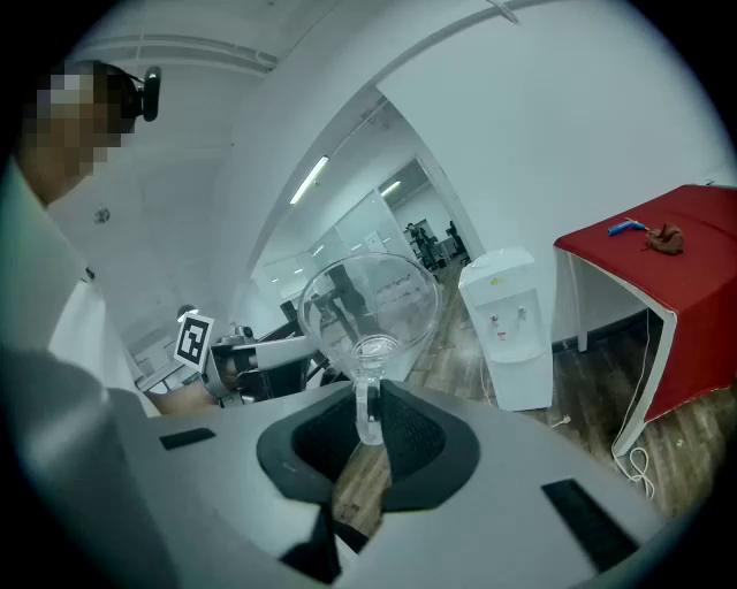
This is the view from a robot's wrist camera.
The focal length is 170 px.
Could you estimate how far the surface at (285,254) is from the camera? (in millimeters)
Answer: Around 3726 millimeters.
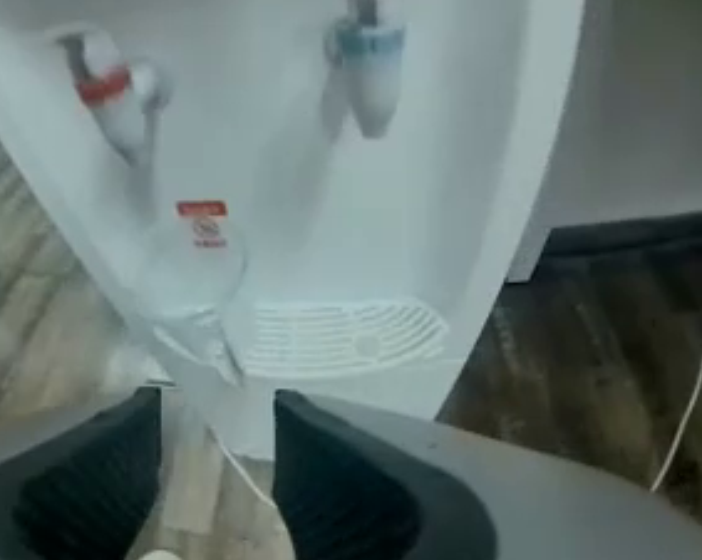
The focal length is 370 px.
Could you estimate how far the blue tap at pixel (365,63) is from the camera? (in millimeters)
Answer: Around 132 millimeters.
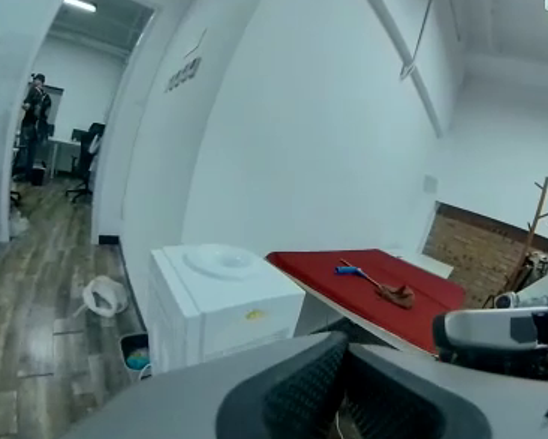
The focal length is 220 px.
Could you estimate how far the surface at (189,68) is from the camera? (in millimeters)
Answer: Around 1052 millimeters.
